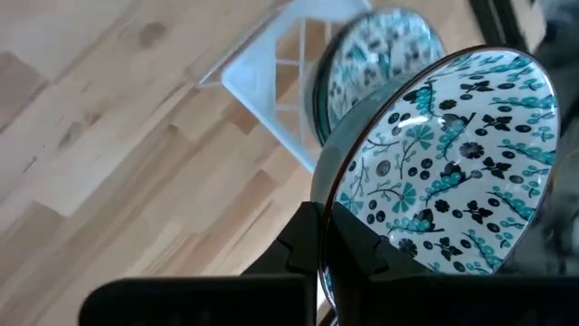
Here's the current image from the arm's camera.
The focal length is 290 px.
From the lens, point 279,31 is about 22.6 centimeters away.
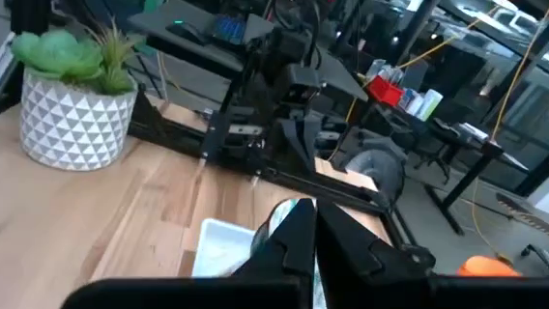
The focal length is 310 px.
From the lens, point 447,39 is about 368.2 centimeters away.
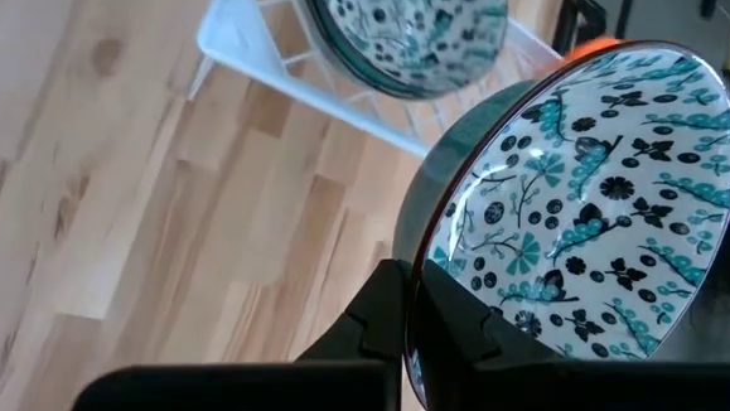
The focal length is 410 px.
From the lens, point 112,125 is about 33.0 centimeters away.
